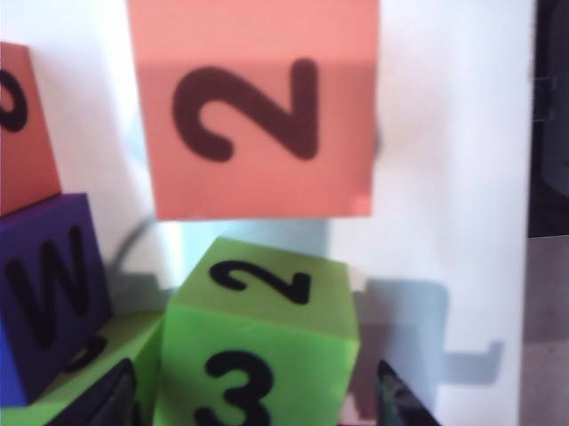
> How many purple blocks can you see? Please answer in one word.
One
> Which of the two, the spot at pixel (x=189, y=292) or the spot at pixel (x=315, y=126), is further from the camera?
the spot at pixel (x=189, y=292)
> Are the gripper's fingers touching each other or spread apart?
Spread apart
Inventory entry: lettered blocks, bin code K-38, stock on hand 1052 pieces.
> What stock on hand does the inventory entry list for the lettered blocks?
The entry lists 1052 pieces on hand.
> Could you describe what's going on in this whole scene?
Several colourful blocks marked with dark letters or numbers sit on a pale surface, seen from close above. The blocks are salmon-pink or orange, green and purple, and dark gripper fingers show at the bottom edge around a green one. Shadows fall across the surface on the right.
